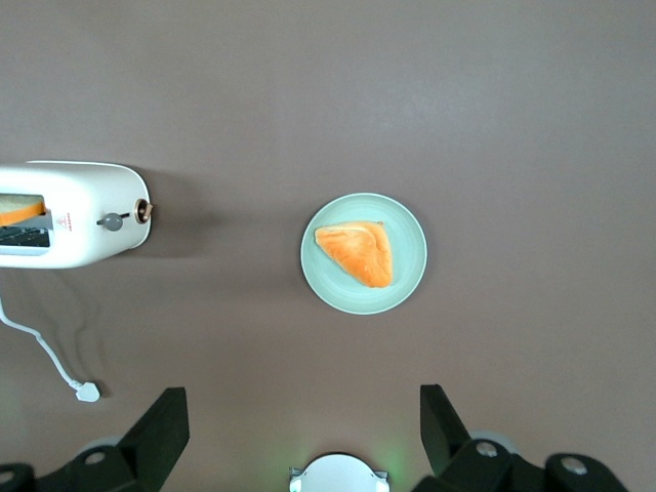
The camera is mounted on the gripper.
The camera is 24.8 inches above the tabletop.
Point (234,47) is 0.0 inches above the tabletop.
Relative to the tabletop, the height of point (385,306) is 0.7 inches.
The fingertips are 19.4 inches off the tabletop.
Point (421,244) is 0.6 inches above the tabletop.
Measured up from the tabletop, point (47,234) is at 5.8 inches.
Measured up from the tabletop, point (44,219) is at 6.1 inches.
